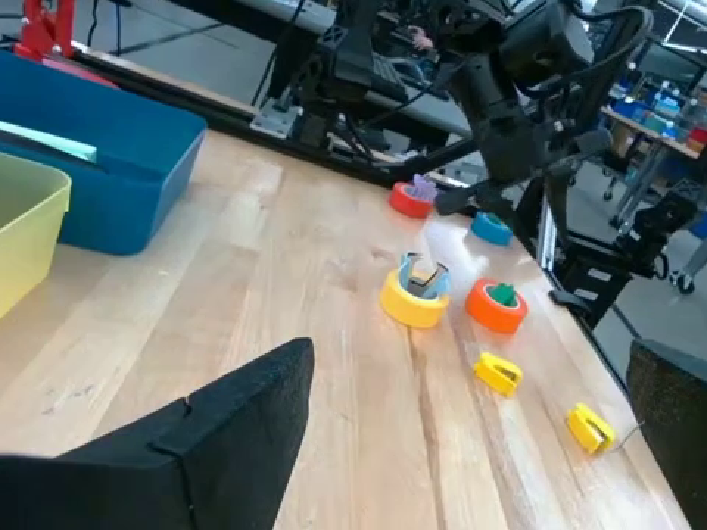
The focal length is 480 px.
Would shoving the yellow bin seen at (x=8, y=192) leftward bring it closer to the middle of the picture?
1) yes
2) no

2

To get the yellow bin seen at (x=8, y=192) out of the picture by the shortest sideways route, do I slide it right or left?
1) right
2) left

2

